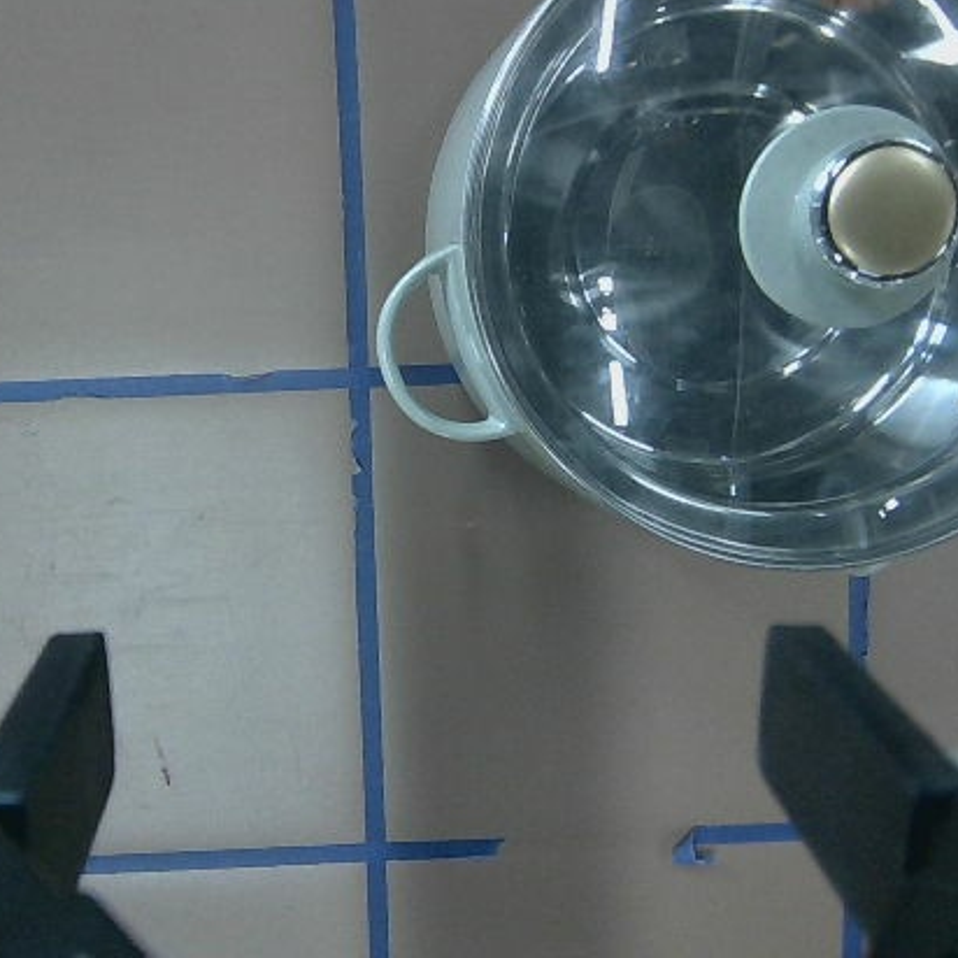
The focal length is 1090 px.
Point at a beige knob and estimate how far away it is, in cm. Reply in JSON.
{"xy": [891, 201], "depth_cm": 31.7}
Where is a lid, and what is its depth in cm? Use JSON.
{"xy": [773, 226], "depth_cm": 33.7}
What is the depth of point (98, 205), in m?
0.50
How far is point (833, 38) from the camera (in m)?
0.41
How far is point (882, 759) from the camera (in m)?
0.11
